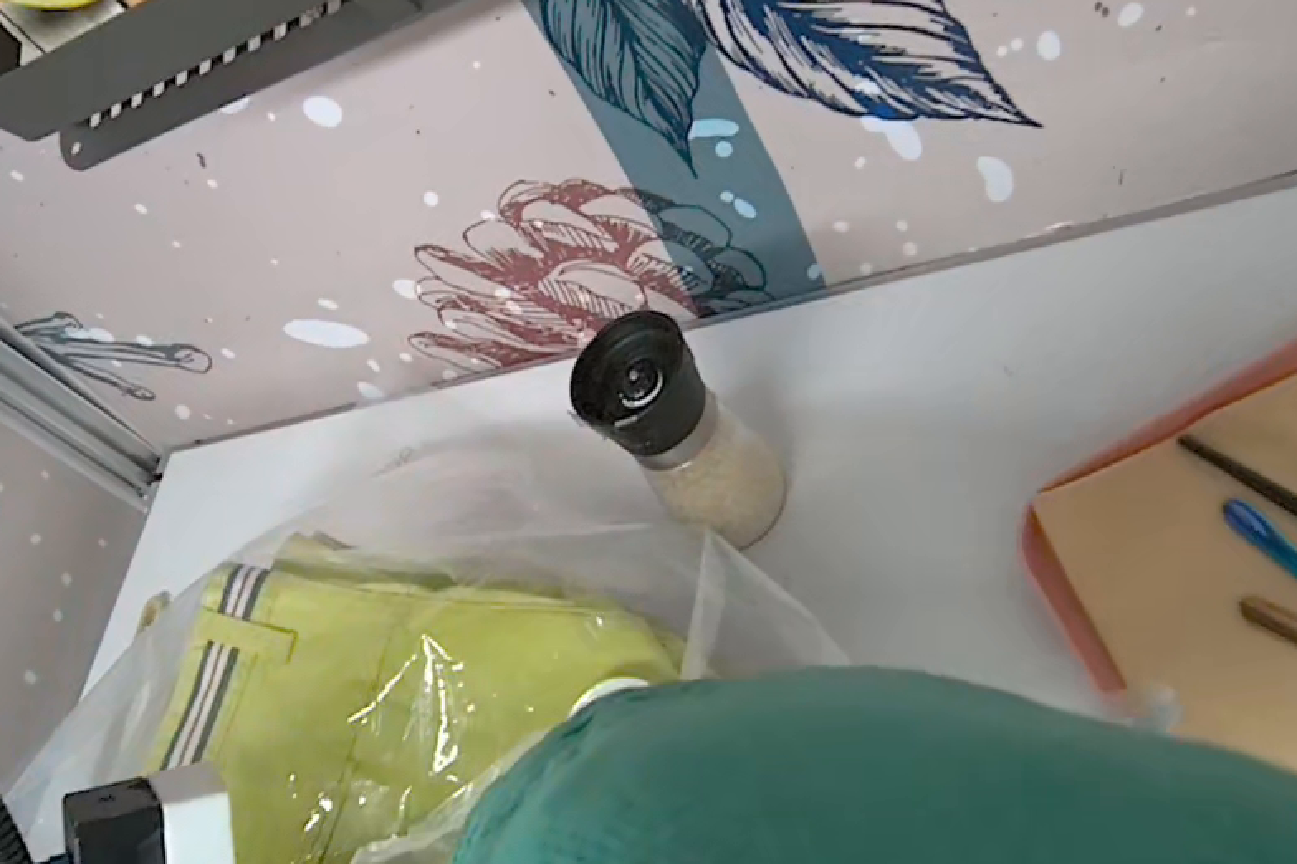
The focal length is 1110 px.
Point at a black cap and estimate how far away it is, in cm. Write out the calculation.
Location: (636, 389)
Edges: (595, 338), (690, 433)
Size in pixels = sqrt((690 - 595)^2 + (433 - 338)^2) = 134 px
Actual size: about 6.6 cm
Distance from the camera = focal length * actual size / size in pixels = 1110 * 6.6 / 134 = 54.7 cm
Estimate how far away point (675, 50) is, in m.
0.607
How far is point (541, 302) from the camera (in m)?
0.769
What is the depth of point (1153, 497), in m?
0.497
